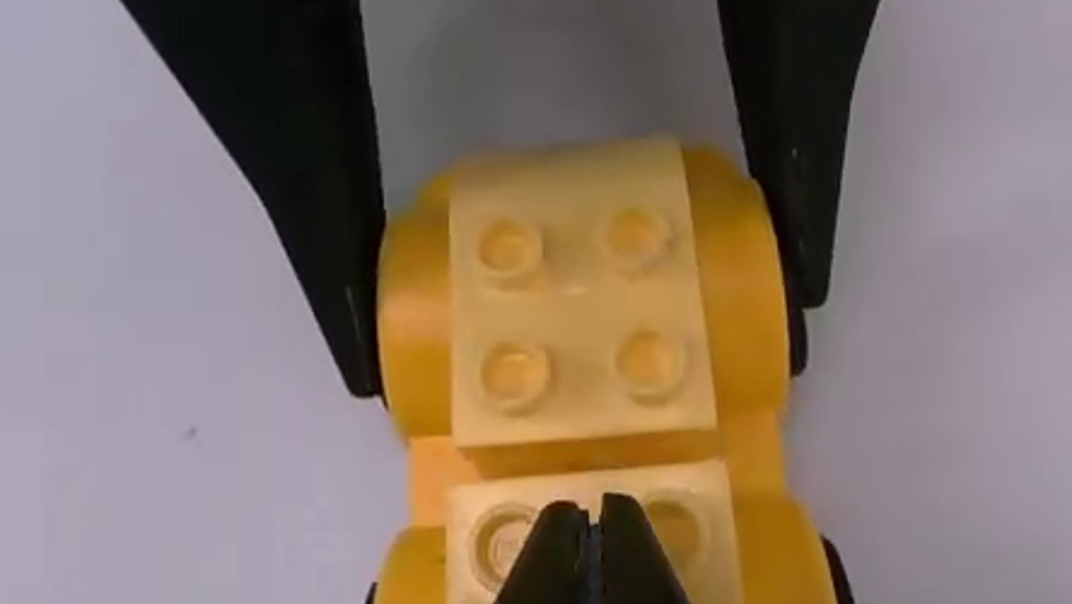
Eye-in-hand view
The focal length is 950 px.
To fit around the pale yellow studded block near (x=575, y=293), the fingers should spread 3 cm.
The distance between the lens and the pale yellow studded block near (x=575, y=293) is 12 cm.
